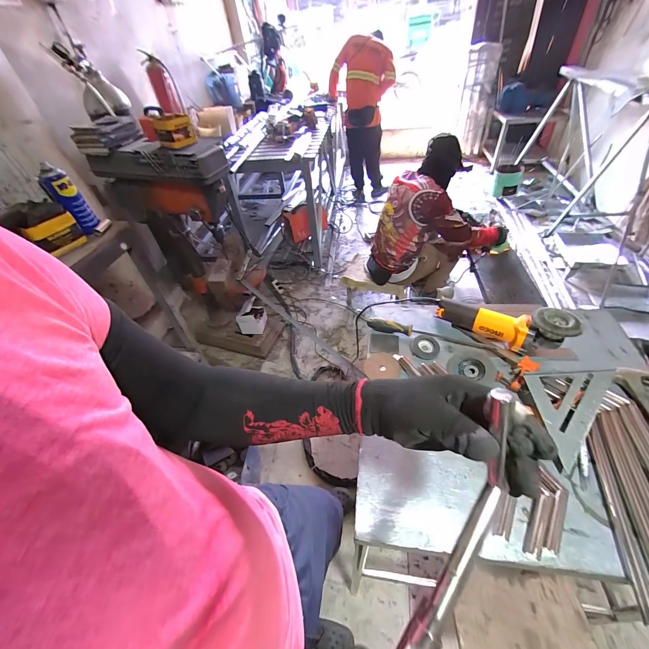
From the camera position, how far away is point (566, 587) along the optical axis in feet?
2.375

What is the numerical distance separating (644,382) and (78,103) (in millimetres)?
2657

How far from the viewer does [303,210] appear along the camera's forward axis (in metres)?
2.384

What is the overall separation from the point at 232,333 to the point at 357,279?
92.2 cm

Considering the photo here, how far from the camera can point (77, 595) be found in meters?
0.165

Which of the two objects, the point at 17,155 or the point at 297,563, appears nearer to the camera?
the point at 297,563

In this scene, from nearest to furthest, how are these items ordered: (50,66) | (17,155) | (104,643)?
(104,643)
(17,155)
(50,66)

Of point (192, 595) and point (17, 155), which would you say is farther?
point (17, 155)

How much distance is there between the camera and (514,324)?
2.207ft

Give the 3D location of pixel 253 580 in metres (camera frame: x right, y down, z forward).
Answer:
(-0.065, 0.237, 0.284)

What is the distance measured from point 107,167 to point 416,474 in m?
1.644

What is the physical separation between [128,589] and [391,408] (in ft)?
0.769

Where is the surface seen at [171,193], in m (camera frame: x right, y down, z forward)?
(-0.672, -0.581, 1.325)

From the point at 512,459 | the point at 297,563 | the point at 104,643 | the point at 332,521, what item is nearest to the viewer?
the point at 104,643

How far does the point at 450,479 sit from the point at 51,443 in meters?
0.548

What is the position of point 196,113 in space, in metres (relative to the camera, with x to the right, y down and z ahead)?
(-0.973, -1.624, 2.292)

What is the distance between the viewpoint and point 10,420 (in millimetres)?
162

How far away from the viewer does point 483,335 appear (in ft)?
2.358

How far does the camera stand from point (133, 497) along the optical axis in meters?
0.207

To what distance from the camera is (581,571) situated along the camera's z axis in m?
0.425

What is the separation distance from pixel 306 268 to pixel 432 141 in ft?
4.280

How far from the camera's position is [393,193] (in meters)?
1.721

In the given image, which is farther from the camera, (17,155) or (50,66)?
(50,66)
